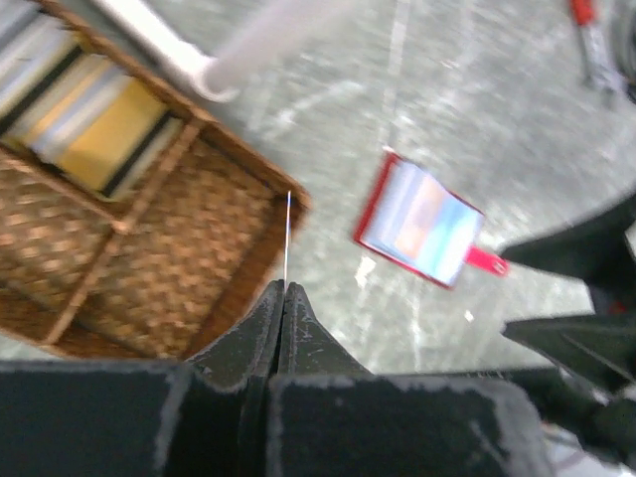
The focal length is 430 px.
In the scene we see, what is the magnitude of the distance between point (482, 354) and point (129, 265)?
45.6 cm

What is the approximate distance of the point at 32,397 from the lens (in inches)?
1.25

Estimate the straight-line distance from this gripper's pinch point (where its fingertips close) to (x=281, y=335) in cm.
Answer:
5.2

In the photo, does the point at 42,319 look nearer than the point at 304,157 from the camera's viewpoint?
Yes

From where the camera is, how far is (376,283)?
47.9 cm

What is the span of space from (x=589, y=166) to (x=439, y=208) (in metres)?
0.30

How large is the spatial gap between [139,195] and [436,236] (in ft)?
1.09

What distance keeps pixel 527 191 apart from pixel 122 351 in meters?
0.51

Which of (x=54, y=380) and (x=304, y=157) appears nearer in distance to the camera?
(x=54, y=380)

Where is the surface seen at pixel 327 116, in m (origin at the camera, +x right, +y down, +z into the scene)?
(0.009, -0.120, 0.425)

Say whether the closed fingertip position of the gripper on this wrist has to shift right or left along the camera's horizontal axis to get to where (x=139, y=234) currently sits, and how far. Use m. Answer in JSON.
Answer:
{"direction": "left", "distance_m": 0.140}

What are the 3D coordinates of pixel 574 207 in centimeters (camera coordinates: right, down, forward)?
(36.8, -4.5, 62.1)

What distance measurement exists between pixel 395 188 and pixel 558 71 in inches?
12.27

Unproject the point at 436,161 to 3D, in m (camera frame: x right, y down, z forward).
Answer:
(0.135, -0.088, 0.494)

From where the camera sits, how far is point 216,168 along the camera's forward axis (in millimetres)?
379

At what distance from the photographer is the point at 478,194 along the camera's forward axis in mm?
532

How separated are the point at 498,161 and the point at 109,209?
448mm

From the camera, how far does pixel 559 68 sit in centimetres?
56.8

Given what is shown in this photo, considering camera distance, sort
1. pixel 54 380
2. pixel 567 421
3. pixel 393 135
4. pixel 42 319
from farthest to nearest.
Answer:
pixel 567 421 → pixel 393 135 → pixel 42 319 → pixel 54 380

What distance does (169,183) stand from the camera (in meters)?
0.36

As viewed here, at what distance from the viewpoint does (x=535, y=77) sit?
21.61 inches

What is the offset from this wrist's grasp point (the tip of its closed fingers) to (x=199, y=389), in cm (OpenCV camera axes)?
(0.0, -0.5, -11.1)

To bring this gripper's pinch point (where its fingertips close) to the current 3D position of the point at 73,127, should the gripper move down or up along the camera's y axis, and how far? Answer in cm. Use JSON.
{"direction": "up", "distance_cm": 9.8}

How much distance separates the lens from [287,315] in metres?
0.11

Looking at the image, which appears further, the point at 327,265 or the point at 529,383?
the point at 529,383

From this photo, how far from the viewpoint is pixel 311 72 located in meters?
0.41

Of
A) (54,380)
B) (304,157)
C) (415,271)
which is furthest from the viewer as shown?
(415,271)
